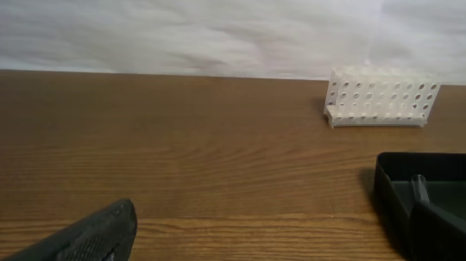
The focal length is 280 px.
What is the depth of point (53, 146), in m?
0.382
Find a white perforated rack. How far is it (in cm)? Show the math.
Position in the image: (376, 96)
Edge pixels: (326, 97), (436, 95)
Span in pixels = √((436 − 326)² + (97 − 95)²) = 110 px
Real span ≈ 18.6 cm
Distance from the camera = focal length × real span ÷ span in pixels = 280 × 18.6 ÷ 110 = 47.3 cm
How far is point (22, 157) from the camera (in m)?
0.360
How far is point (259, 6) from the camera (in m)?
0.559
